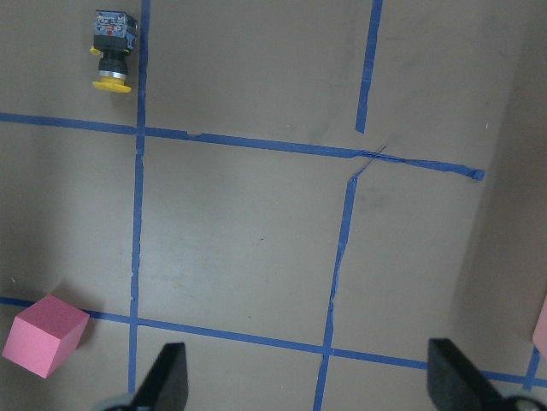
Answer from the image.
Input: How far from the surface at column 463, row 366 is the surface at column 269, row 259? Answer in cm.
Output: 34.9 centimeters or so.
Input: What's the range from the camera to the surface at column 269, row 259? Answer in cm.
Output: It's 46.6 centimeters away.
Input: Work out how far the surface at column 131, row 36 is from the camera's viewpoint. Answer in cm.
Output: That's 41.9 centimeters.
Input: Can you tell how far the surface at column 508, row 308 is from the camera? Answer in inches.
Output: Close to 17.6 inches.
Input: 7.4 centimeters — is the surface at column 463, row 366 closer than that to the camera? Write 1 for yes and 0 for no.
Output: 0
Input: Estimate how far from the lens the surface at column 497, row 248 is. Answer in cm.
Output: 43.5 centimeters, roughly.
